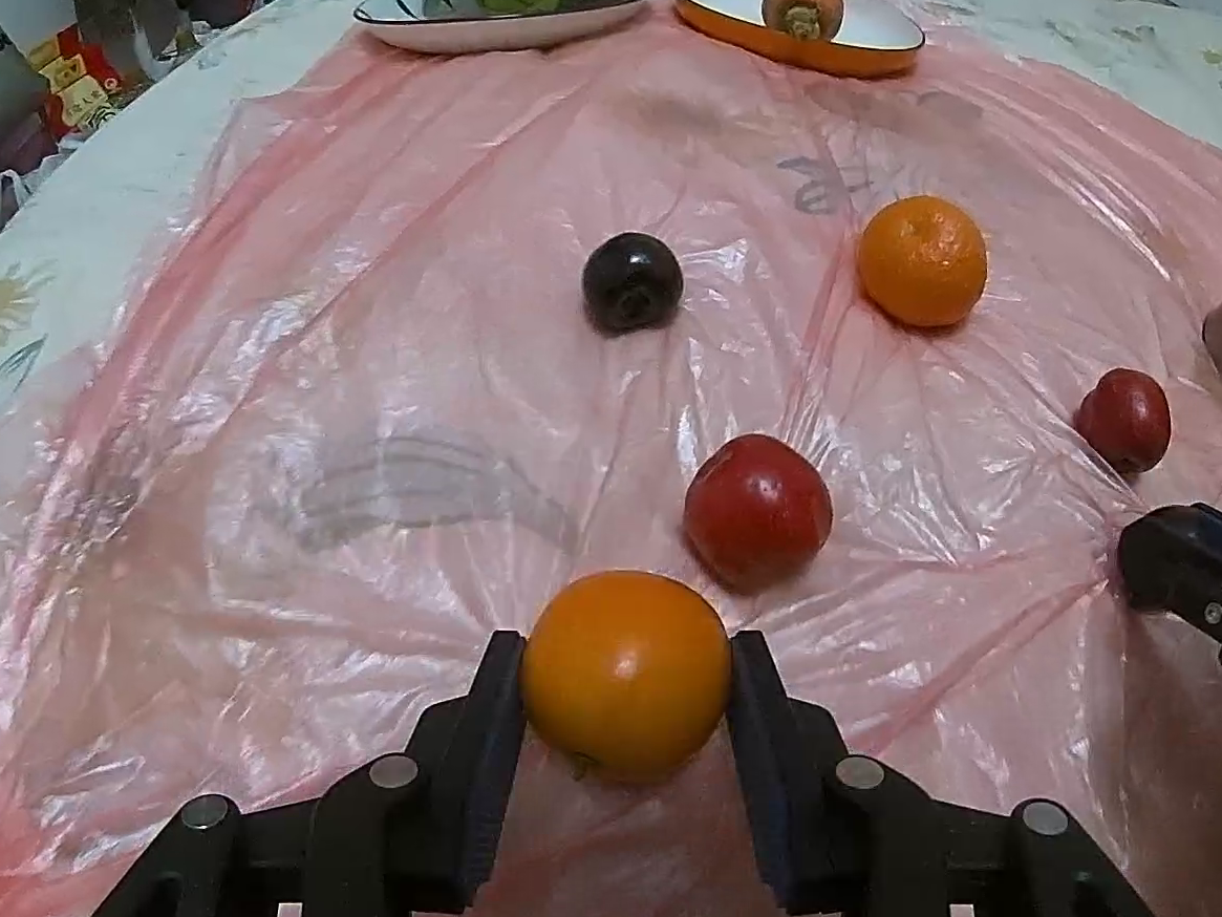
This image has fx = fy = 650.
Measuring in pixels up from the bottom edge of the photo, is the red fruit at 754,512 at a greater height than the carrot?
a. yes
b. no
b
Would the carrot be on the right or left hand side of a person looking over the camera's shoulder?
a. right
b. left
a
Which direction, right or left, would you tug the carrot to get it farther from the middle of the image?
a. left
b. right
b
If each object's y is its pixel distance from the top edge of the image, which is nearer zero, the carrot or the red fruit at 754,512?
a. the carrot
b. the red fruit
a
